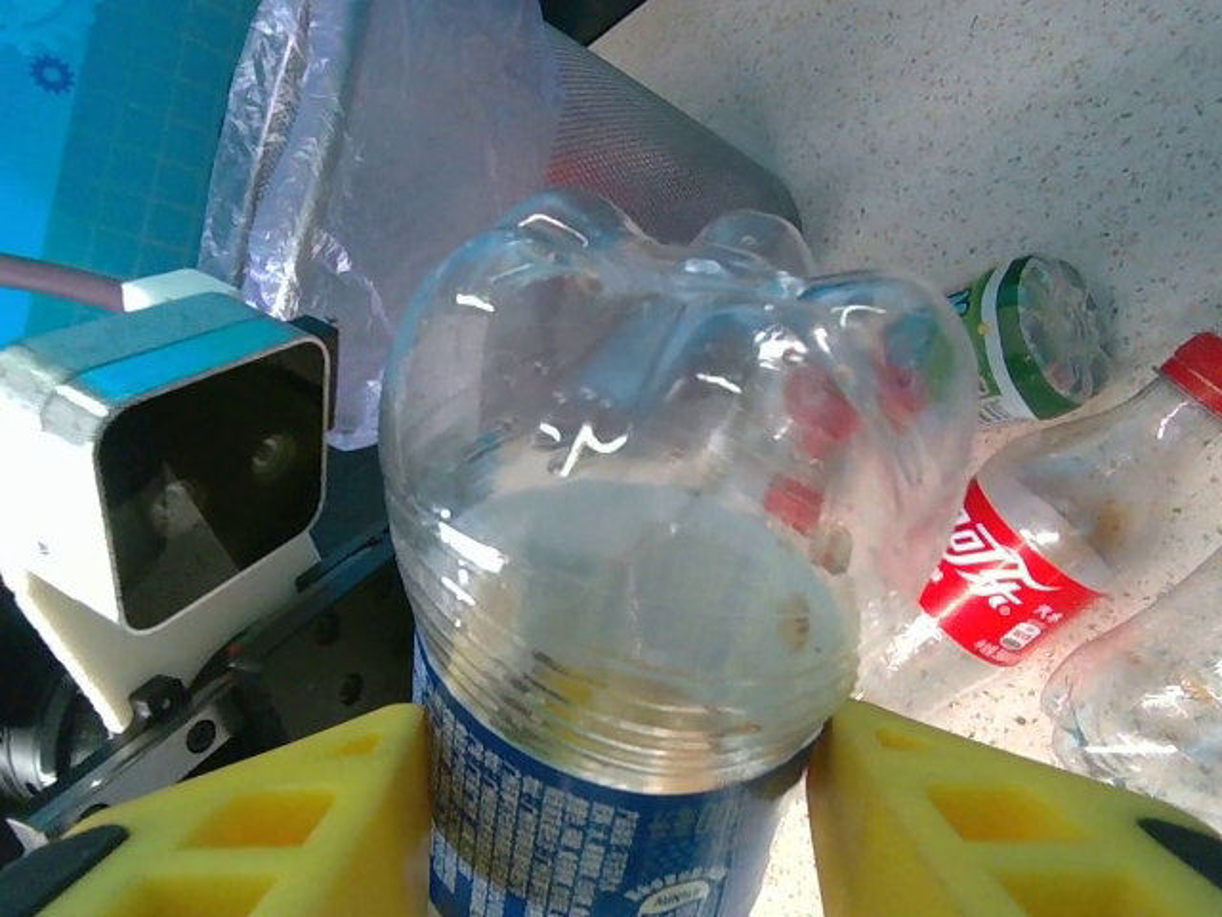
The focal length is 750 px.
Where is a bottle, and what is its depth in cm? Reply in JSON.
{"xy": [1062, 516], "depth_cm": 26.2}
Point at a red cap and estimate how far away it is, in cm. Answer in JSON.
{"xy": [1186, 363], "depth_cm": 23.5}
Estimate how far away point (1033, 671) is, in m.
0.30
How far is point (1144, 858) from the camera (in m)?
0.06
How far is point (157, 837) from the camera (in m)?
0.06
